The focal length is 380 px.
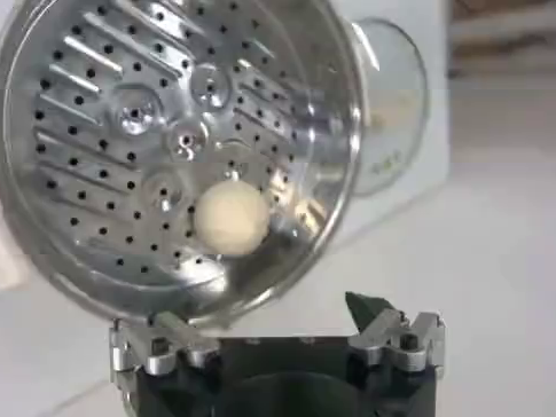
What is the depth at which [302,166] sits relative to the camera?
409 millimetres

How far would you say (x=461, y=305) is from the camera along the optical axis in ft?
1.56

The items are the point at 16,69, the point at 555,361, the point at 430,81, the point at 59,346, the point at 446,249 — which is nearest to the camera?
the point at 16,69

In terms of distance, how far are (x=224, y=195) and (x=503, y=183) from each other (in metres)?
0.62

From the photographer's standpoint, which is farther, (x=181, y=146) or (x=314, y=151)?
(x=314, y=151)

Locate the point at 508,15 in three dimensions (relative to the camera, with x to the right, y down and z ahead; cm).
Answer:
(73.1, -61.4, 123.6)

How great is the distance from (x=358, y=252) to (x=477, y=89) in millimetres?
1002

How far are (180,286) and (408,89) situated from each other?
1.806ft

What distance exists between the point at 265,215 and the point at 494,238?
1.366 ft

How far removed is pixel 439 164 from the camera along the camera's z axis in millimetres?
790

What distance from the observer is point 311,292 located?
1.868 feet

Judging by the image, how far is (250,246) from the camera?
34.4 centimetres

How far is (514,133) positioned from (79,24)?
38.58 inches

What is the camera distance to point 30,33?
0.24 meters

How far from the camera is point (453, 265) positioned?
55.0cm

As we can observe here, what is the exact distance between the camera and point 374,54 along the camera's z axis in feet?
2.07

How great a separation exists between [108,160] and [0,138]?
99 millimetres

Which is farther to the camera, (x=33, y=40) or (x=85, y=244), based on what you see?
(x=85, y=244)

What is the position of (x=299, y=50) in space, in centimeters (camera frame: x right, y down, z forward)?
(2.1, -15.4, 36.9)

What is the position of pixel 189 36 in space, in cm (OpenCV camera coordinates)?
(-7.6, -14.7, 31.6)

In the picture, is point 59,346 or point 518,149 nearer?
point 59,346

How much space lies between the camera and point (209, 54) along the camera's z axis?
1.082ft

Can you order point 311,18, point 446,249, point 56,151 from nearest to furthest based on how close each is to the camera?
1. point 56,151
2. point 311,18
3. point 446,249
